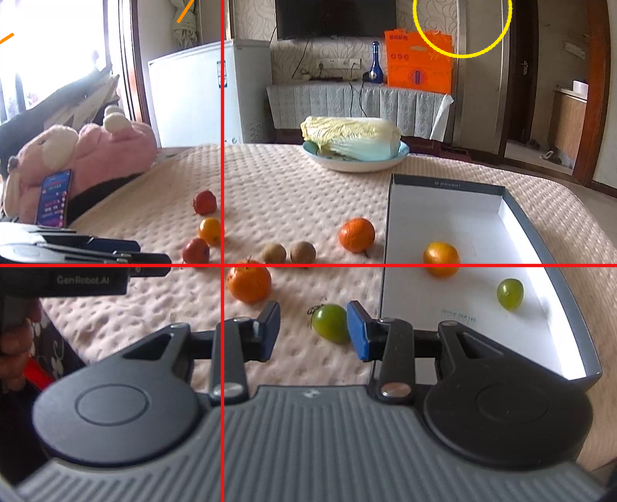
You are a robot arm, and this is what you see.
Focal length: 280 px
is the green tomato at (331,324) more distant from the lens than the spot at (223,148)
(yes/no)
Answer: No
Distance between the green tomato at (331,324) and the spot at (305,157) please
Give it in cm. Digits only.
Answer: 42.5
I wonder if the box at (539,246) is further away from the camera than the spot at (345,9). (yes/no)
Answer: No
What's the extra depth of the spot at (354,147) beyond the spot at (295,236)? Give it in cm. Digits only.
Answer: 15.8
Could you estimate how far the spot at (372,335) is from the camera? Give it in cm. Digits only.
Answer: 9.3
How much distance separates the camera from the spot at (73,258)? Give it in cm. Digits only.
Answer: 12.1
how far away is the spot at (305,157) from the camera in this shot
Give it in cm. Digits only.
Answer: 56.6
